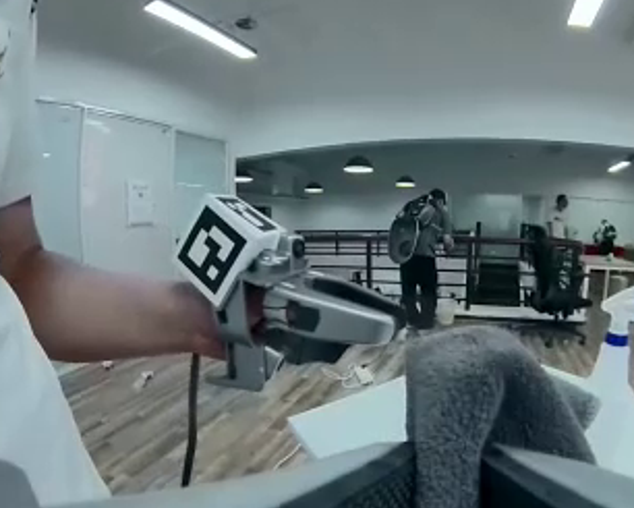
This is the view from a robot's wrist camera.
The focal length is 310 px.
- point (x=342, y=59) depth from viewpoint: 3.7m
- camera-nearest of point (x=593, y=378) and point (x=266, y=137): Point (x=593, y=378)
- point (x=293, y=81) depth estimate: 4.0m
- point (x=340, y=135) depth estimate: 3.8m
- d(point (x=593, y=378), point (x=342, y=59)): 4.2m
